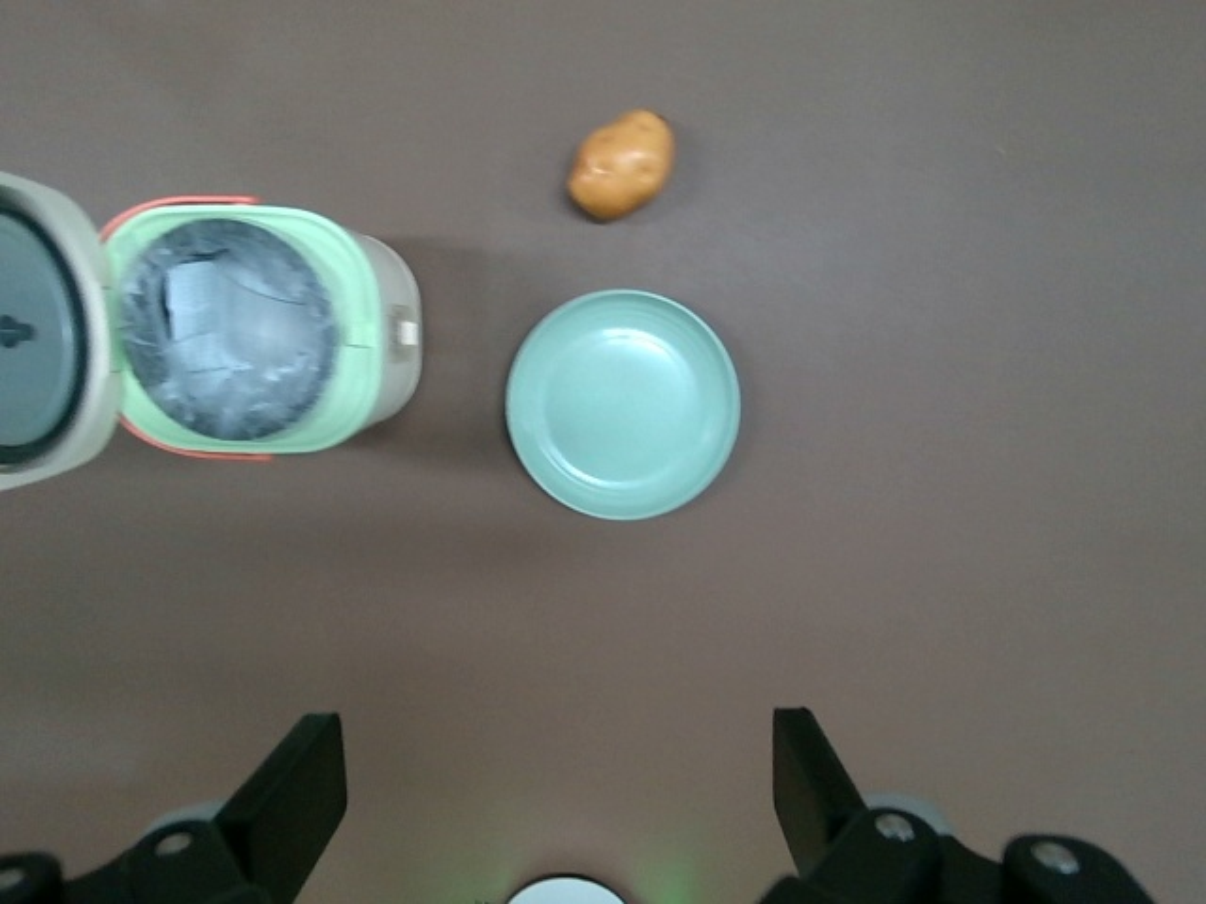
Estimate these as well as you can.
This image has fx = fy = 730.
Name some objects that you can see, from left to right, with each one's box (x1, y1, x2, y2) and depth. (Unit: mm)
- green and white container: [0, 173, 422, 490], 454 mm
- turquoise plate: [507, 290, 741, 520], 640 mm
- brown potato: [567, 109, 675, 220], 559 mm

